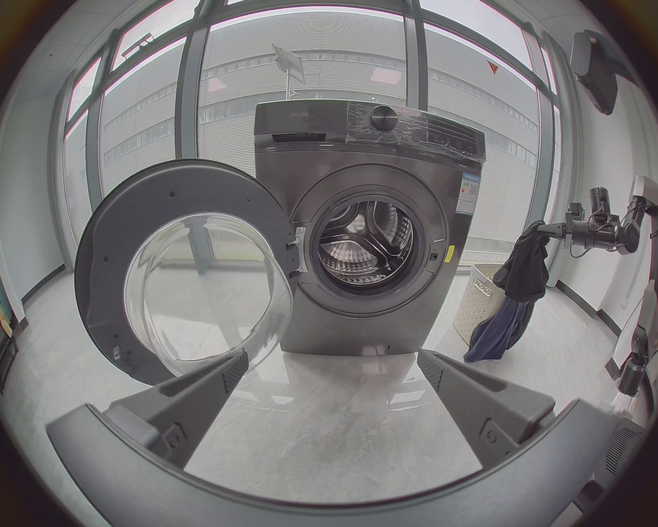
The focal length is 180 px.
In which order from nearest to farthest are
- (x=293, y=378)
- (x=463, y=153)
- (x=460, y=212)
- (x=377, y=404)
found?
1. (x=463, y=153)
2. (x=460, y=212)
3. (x=377, y=404)
4. (x=293, y=378)

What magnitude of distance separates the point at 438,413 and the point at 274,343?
0.626 m

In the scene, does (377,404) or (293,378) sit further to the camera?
(293,378)

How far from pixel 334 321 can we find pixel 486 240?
5.389 feet

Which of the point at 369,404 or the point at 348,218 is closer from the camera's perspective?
the point at 369,404

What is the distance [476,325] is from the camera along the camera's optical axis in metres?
0.628

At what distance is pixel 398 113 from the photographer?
1.023ft

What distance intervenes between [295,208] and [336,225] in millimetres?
321

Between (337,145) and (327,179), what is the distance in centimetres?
8.1

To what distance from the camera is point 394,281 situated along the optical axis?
1.827 ft

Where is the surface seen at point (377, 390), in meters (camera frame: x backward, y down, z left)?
(-0.556, 0.465, -0.179)

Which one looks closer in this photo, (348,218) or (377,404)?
(377,404)

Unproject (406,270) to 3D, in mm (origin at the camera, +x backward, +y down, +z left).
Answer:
(-535, 21, -243)

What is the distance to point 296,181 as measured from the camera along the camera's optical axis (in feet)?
1.295

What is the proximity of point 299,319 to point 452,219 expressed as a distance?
565mm

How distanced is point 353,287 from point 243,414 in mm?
578

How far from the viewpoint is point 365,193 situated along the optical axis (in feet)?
1.330

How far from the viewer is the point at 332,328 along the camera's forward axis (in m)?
0.604

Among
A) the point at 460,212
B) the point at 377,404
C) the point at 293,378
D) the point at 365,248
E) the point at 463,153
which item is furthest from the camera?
the point at 365,248

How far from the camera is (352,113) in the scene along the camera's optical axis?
317 millimetres

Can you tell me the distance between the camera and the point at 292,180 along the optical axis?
394 mm

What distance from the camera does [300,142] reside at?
349 millimetres

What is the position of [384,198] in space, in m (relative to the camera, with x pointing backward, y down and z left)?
(-0.408, -0.157, -0.135)
